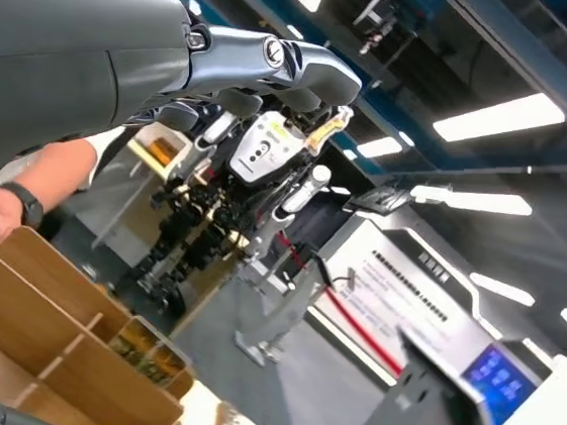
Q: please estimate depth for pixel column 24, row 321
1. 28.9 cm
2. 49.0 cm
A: 1
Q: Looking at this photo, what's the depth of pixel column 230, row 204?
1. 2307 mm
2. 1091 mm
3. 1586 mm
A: 1
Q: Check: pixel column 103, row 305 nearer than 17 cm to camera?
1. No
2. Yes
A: 1
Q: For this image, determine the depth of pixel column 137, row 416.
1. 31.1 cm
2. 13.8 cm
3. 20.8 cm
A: 1
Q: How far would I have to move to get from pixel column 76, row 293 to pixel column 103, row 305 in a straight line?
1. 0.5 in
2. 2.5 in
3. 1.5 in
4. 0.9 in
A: 4
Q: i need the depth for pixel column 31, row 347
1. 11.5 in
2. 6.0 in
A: 1
